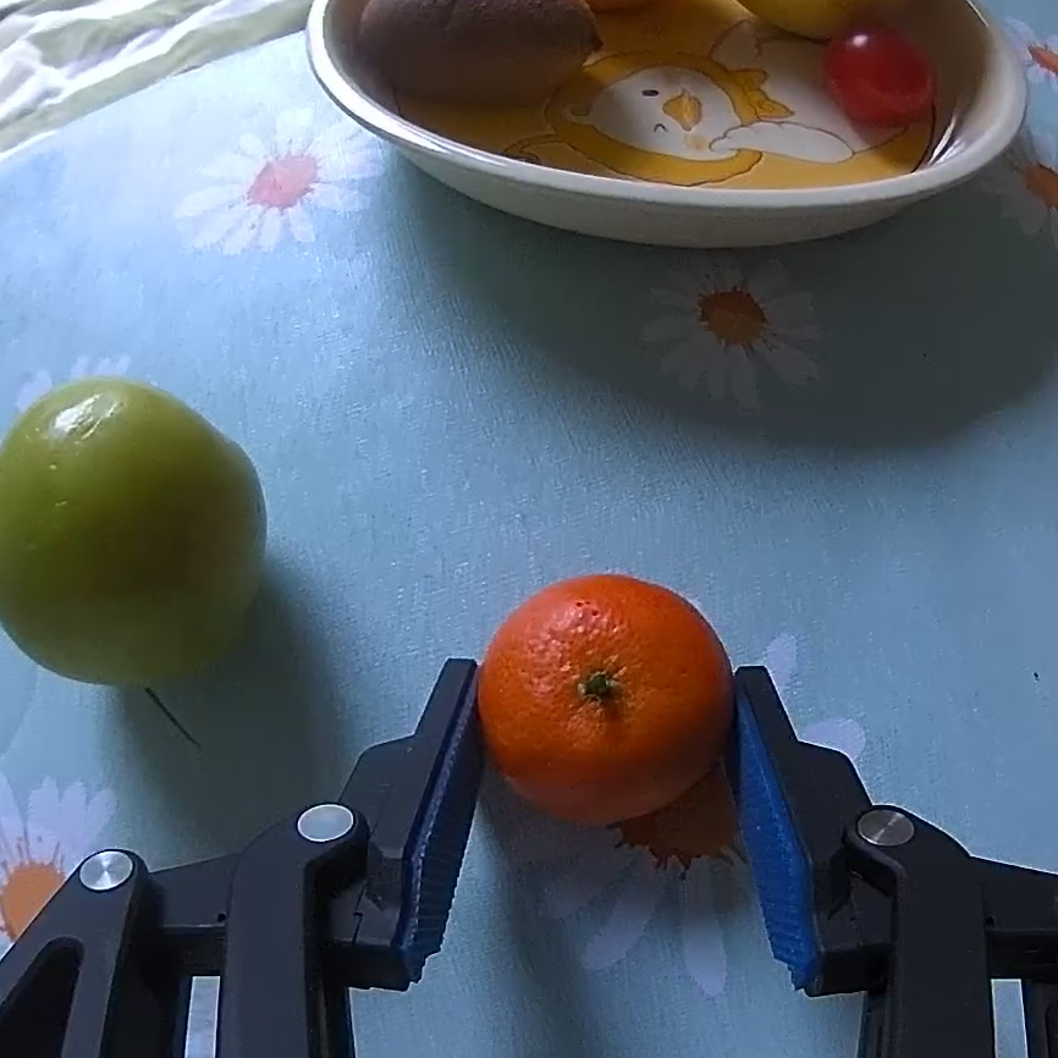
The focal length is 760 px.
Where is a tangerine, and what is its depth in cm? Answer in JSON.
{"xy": [602, 684], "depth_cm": 9.8}
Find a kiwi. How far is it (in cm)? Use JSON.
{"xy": [461, 28], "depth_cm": 15.4}
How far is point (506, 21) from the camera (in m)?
0.154
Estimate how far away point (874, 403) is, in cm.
15.3
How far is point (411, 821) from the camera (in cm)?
7.6
